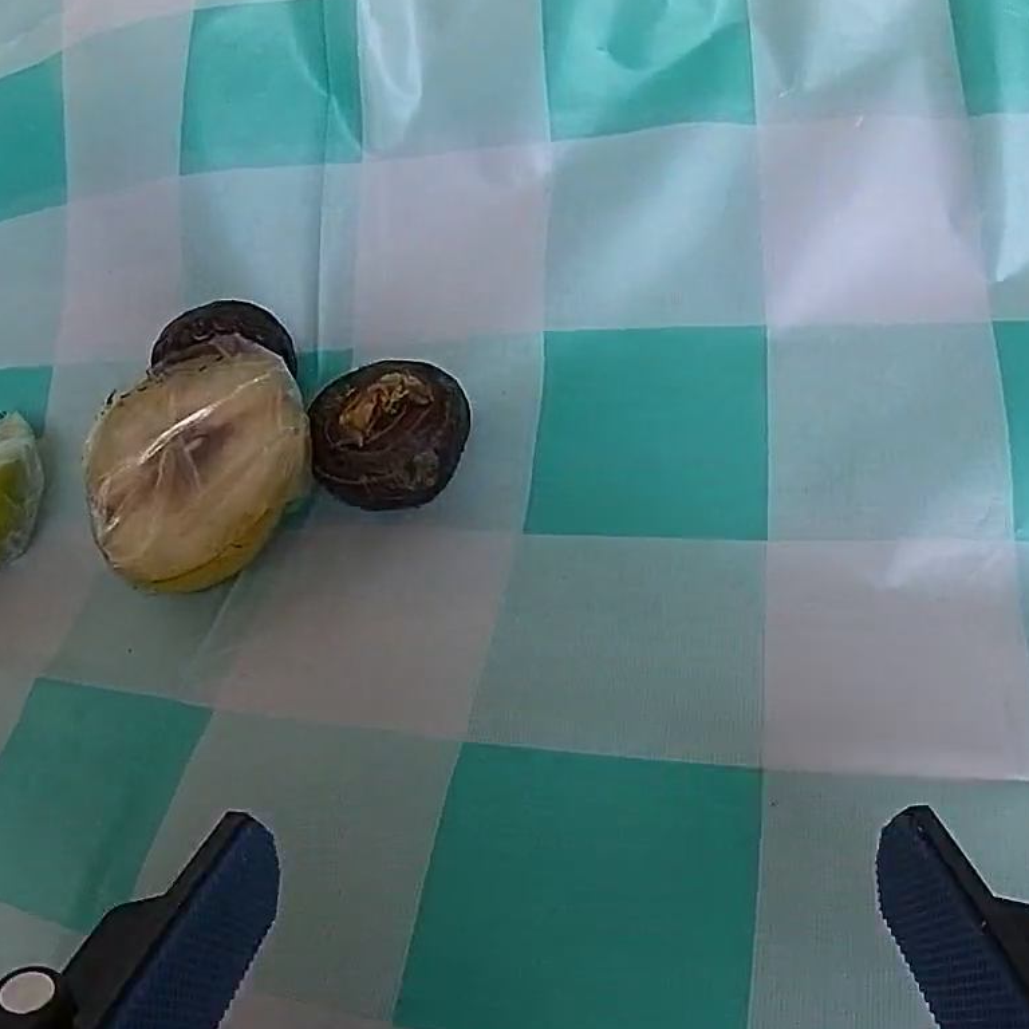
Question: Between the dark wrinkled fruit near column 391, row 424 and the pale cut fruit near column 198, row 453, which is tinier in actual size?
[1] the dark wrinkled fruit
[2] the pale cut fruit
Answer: [1] the dark wrinkled fruit

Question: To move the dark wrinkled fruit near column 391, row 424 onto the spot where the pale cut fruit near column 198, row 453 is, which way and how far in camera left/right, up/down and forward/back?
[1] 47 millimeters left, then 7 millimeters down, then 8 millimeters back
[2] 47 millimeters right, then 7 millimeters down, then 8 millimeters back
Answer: [1] 47 millimeters left, then 7 millimeters down, then 8 millimeters back

